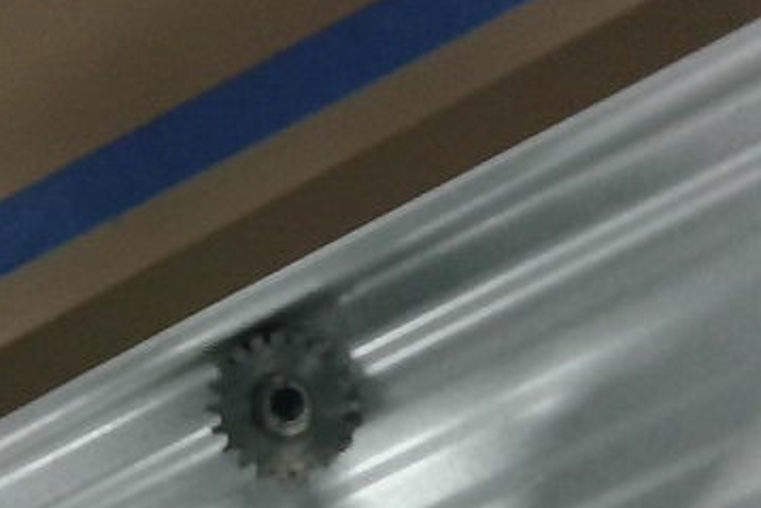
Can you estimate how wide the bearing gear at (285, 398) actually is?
Around 0.021 metres across.

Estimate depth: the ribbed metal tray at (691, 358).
Maybe 0.151 metres.

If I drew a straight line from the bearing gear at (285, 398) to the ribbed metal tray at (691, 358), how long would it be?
About 0.062 metres.

